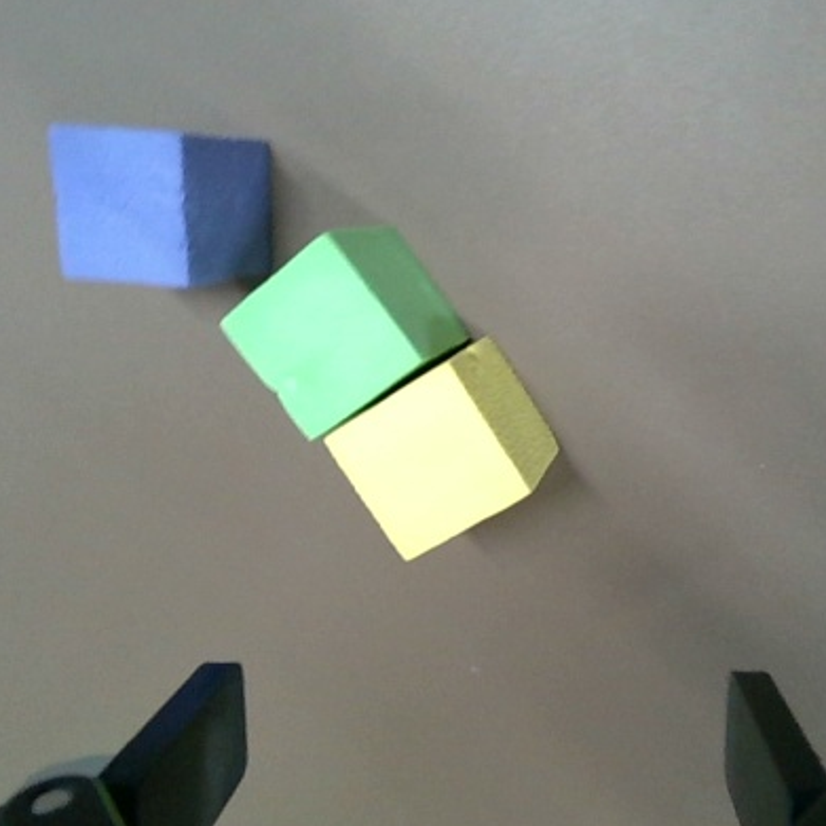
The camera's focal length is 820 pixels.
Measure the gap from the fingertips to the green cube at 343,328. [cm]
18
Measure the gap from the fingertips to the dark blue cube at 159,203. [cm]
24
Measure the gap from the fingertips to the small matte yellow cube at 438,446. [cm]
16
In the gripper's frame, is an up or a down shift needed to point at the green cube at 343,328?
up
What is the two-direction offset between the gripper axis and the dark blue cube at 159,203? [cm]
14 to the left, then 12 up
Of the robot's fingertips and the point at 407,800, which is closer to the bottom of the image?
the point at 407,800
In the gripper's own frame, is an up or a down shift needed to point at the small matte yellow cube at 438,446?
up
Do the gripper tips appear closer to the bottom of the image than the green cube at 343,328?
yes
